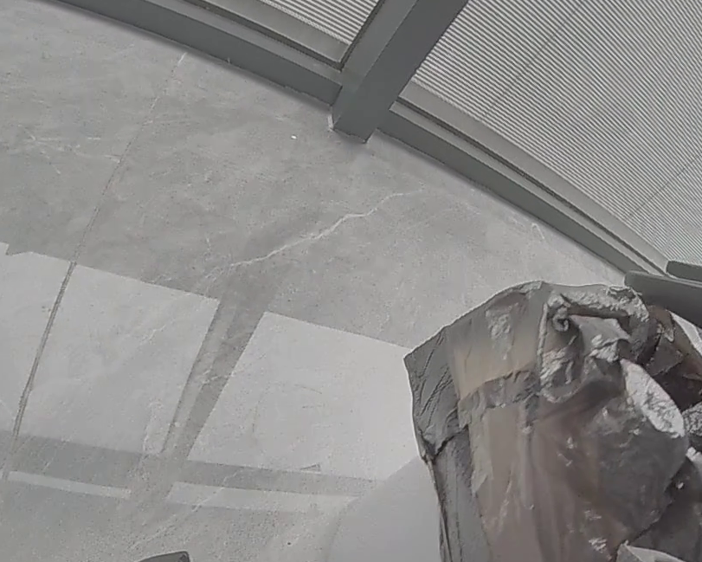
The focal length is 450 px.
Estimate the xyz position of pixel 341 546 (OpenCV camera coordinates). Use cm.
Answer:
(-0.9, 17.6, 26.8)

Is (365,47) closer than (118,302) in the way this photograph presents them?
No

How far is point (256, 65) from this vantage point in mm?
676

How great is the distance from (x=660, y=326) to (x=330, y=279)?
12.52 inches

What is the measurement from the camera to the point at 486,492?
0.122 metres

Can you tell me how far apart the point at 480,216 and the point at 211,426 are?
61.6cm

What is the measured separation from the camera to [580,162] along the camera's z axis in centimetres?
93.6

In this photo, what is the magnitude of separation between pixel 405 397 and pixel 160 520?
246mm

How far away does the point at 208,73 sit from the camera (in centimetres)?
61.2

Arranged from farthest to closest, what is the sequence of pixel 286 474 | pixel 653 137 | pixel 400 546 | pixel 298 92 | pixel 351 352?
pixel 653 137 > pixel 298 92 > pixel 351 352 > pixel 286 474 > pixel 400 546

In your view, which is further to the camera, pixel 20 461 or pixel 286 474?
pixel 286 474

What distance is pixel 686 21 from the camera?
678 millimetres

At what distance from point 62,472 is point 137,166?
11.72 inches

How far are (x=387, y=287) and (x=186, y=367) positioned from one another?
0.827ft

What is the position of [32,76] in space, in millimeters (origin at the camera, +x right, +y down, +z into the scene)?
(-356, -232, 428)

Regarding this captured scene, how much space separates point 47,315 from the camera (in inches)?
11.52

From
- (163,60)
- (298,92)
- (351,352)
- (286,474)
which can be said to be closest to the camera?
(286,474)

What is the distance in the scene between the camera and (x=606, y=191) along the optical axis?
100.5 cm

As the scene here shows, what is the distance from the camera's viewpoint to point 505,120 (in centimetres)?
85.2

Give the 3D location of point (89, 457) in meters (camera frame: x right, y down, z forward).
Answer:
(-0.170, 0.108, 0.254)

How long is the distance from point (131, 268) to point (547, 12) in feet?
2.525

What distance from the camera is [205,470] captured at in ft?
0.943
